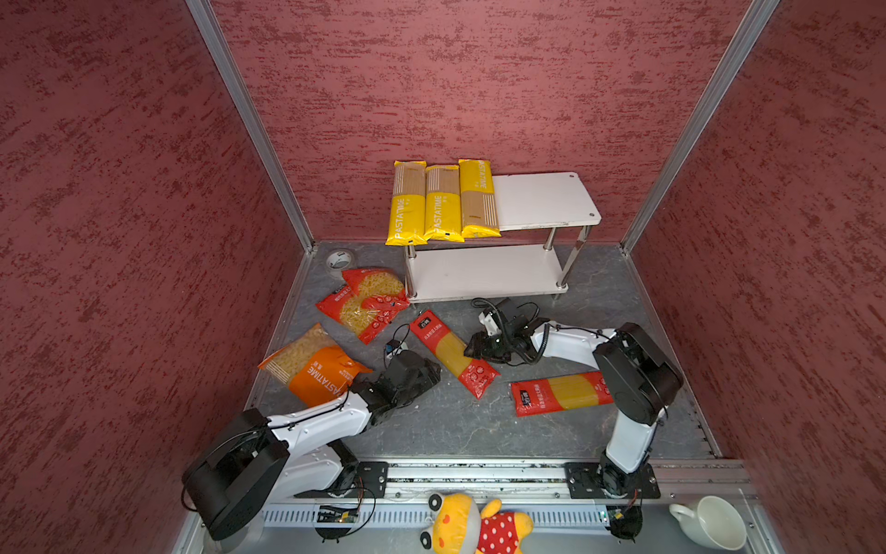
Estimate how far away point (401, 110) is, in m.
0.881
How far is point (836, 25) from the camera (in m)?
0.592
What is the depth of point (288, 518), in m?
0.714
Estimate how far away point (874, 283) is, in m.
0.535
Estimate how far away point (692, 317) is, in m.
0.933
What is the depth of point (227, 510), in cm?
40.3
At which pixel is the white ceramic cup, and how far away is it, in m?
(712, 522), 0.699 m
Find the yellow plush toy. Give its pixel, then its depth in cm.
(457, 524), 64.2 cm
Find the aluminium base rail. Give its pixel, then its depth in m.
(385, 515), 0.715 m
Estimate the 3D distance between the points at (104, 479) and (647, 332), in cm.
125.0
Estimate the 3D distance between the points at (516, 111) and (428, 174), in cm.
28.6
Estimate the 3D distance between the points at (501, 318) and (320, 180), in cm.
73.0
